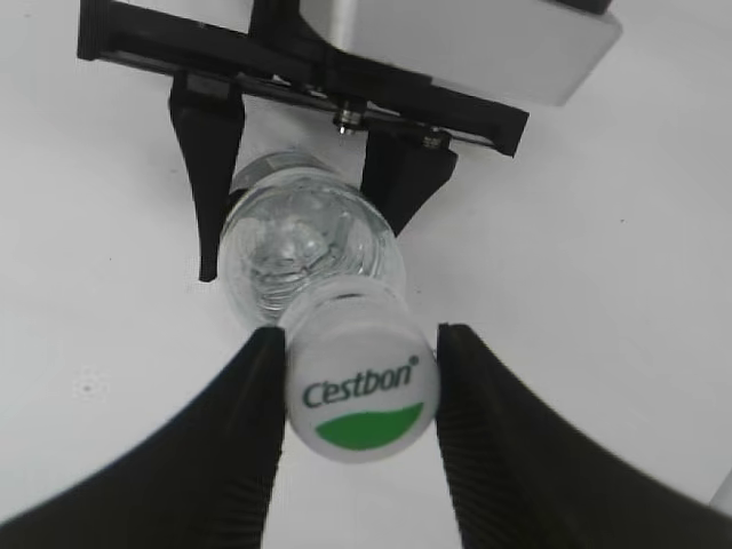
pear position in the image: No pear visible
the cap located at <360, 396> camera range: 10 cm
